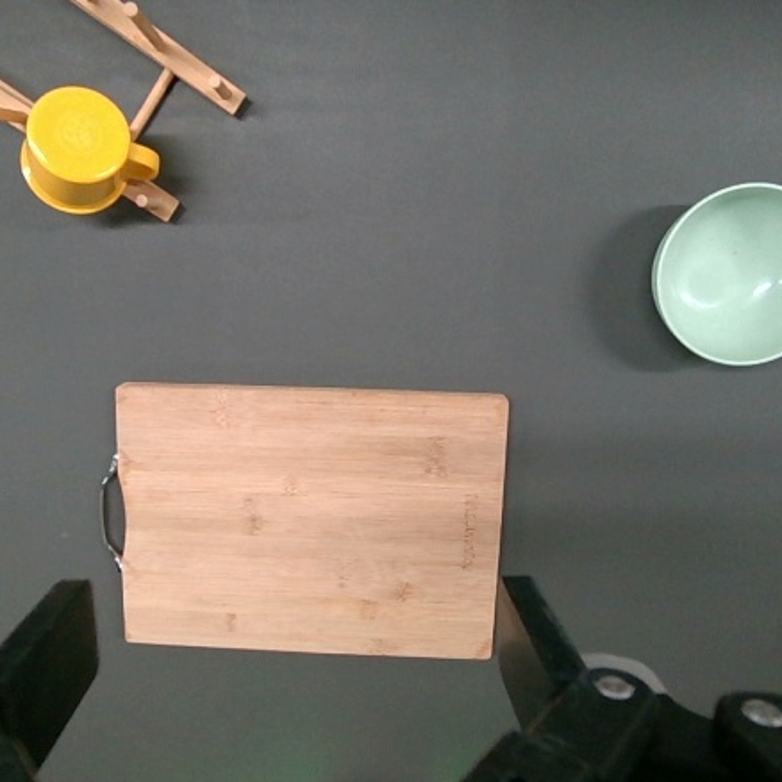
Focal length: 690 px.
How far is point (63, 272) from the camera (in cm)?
58.3
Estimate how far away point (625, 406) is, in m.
0.58
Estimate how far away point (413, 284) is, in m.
0.57
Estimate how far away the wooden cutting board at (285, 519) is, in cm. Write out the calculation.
Actual size ≈ 32.3 cm
Edge pixels: (125, 514), (498, 527)
Apparent size = √((498 - 125)² + (527 - 514)²) = 373 px
Depth = focal length × actual size / apparent size = 690 × 32.3 / 373 = 59.8 cm
